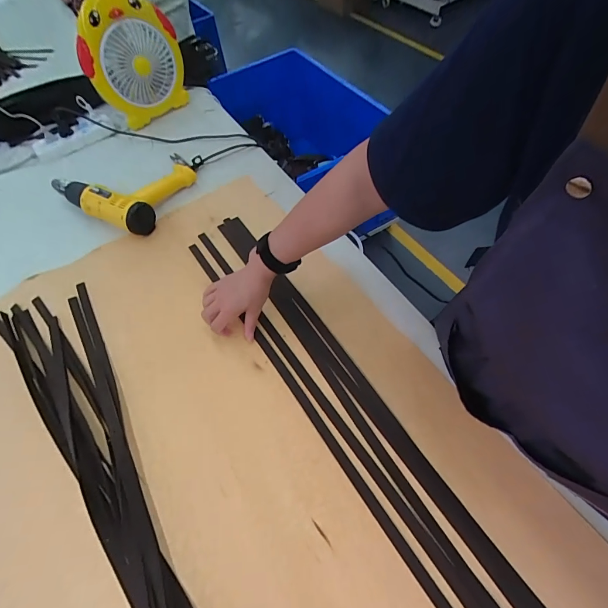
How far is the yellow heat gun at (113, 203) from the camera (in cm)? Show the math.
Opposite edges: (58, 193), (193, 166)
Real size ≈ 31.6 cm
Size in pixels = √((193 − 58)² + (193 − 166)²) = 138 px
Focal length ≈ 350 px
Depth = focal length × real size / size in pixels = 350 × 31.6 / 138 = 80.1 cm
